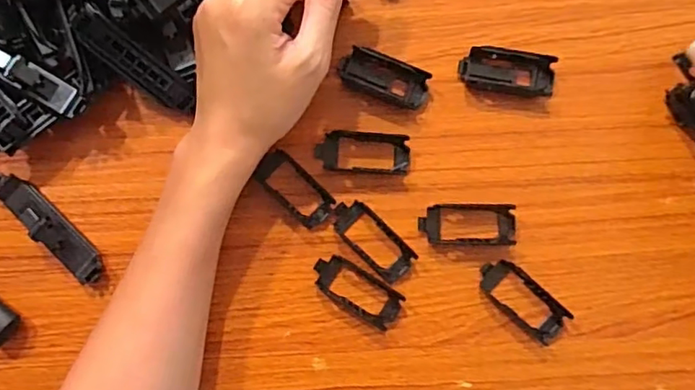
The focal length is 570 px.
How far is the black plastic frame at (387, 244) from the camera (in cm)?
31.6
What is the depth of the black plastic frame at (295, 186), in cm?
32.1
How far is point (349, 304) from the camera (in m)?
0.312
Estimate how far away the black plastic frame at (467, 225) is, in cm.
31.4
